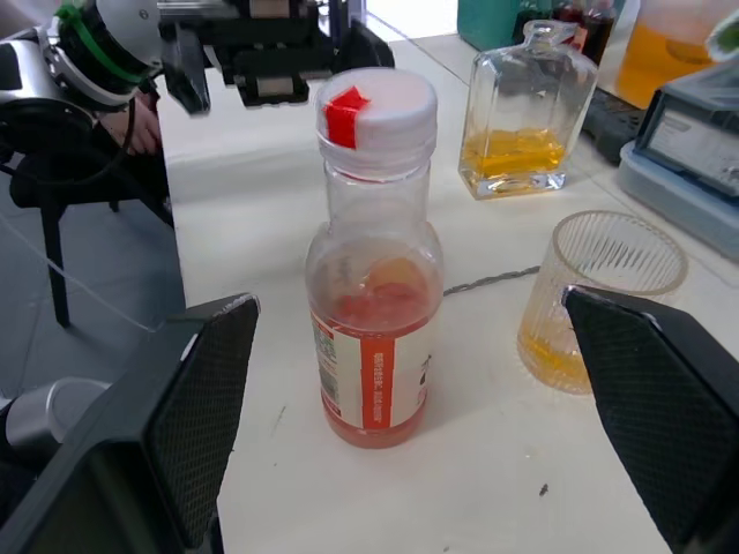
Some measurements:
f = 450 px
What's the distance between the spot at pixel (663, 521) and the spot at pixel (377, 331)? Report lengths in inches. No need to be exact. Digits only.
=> 5
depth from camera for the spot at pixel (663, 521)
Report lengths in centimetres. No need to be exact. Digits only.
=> 7
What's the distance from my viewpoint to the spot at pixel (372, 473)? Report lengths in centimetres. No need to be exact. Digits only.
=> 24
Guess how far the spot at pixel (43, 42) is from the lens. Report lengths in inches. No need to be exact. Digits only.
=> 12
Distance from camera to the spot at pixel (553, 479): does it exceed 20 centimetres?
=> yes
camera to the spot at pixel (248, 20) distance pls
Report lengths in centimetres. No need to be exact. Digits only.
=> 21
